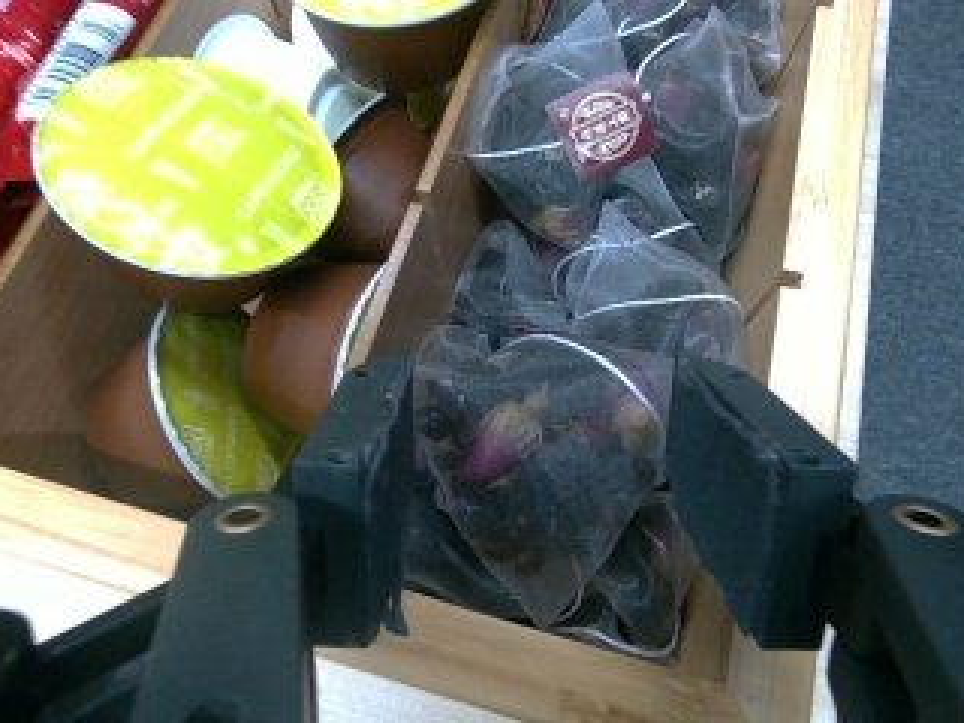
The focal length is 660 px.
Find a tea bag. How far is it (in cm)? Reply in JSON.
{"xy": [540, 411], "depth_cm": 11.4}
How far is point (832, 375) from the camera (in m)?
0.109
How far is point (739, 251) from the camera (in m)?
0.151
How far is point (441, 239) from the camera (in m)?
0.141
